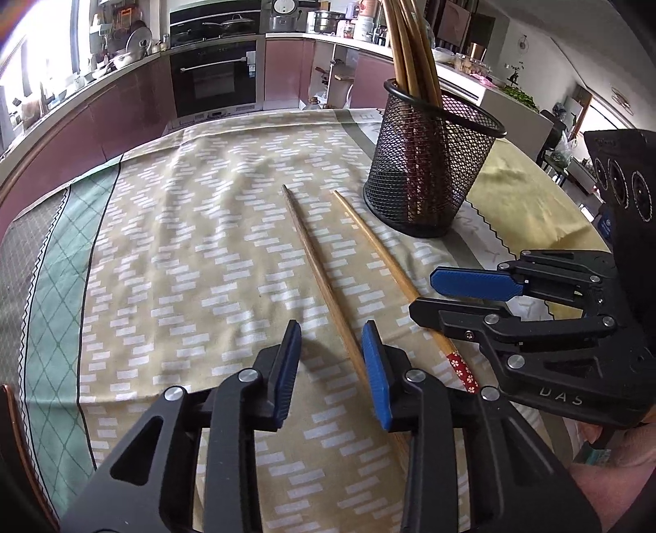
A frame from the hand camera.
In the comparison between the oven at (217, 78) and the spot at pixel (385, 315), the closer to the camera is the spot at pixel (385, 315).
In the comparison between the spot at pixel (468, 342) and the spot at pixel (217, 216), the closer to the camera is the spot at pixel (468, 342).
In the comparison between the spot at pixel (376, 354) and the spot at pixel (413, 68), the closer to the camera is the spot at pixel (376, 354).
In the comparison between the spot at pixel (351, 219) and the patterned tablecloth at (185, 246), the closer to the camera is the patterned tablecloth at (185, 246).
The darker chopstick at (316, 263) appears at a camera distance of 0.157 meters.
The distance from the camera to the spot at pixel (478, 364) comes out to 0.128 meters.
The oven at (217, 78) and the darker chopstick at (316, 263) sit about 2.372 meters from each other.
